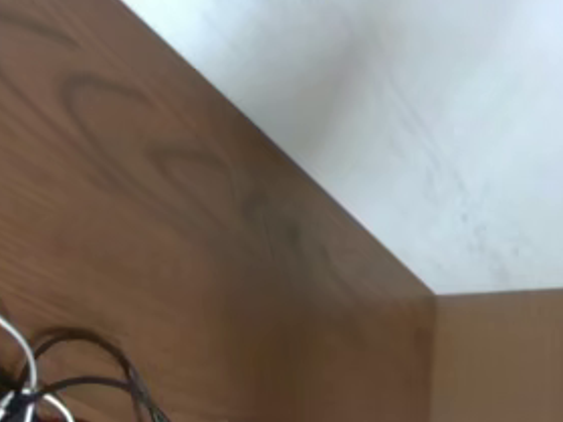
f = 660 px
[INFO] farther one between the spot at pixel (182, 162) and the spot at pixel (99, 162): the spot at pixel (182, 162)
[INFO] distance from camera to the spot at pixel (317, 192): 31.7 inches
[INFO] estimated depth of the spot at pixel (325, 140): 28.0 inches
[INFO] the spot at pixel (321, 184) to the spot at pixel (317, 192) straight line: 0.4 inches
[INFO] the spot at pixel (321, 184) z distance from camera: 31.8 inches
